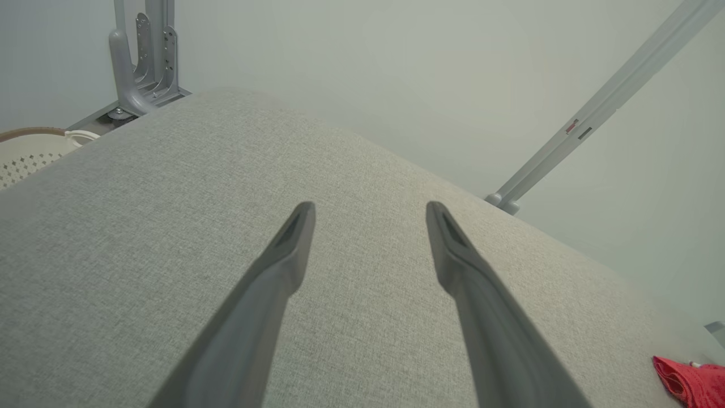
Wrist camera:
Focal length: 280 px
**Depth of pixel (209, 238) from the viewer? Tell me briefly.**
Looks like 0.226m.

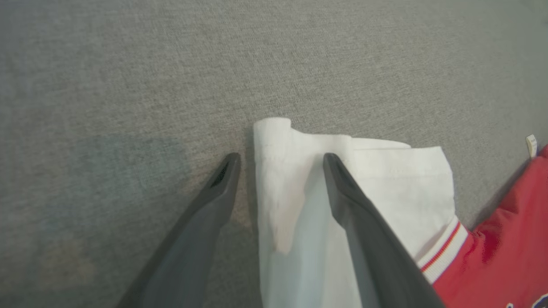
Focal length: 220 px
**Depth of pixel (230, 48) from the viewer? Tell me briefly.**
Looks like 0.113m.

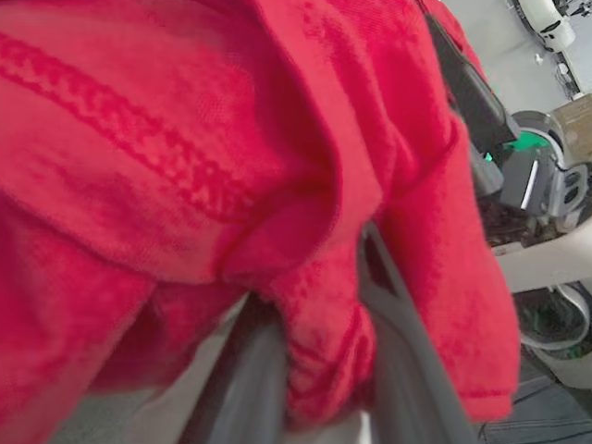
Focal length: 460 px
**Depth of pixel (520, 203) from the viewer? Tell me briefly.**
Looks like 0.196m.

